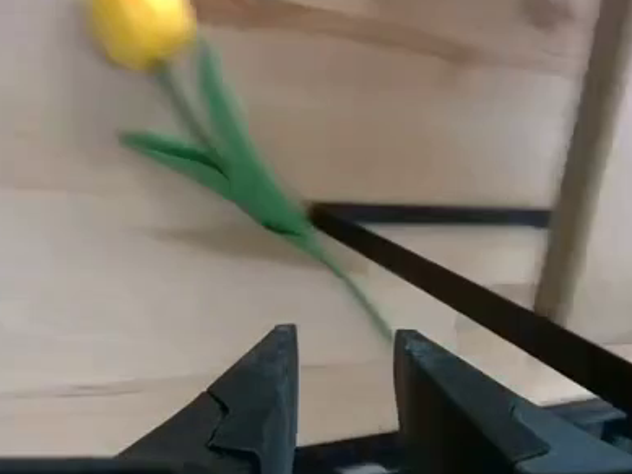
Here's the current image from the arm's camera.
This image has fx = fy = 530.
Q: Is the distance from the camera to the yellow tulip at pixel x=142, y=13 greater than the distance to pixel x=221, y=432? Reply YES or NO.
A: YES.
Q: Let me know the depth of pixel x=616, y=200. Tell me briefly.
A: 13.9 centimetres.
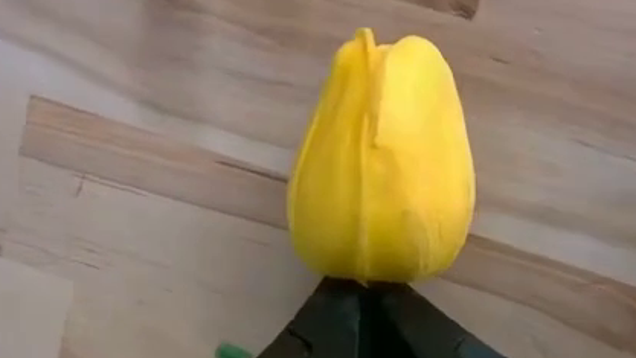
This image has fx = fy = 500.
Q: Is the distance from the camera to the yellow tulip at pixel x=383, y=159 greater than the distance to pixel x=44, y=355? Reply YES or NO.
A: NO.
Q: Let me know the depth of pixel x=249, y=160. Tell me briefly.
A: 11.7 centimetres.
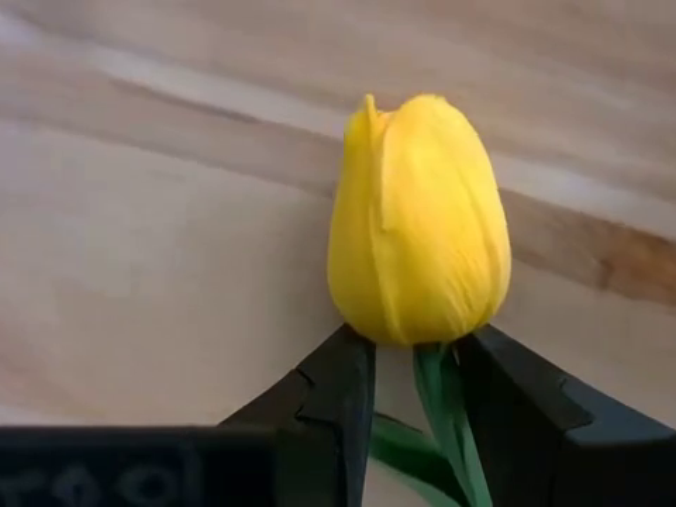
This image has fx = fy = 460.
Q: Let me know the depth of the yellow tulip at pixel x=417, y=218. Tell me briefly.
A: 8.2 centimetres.
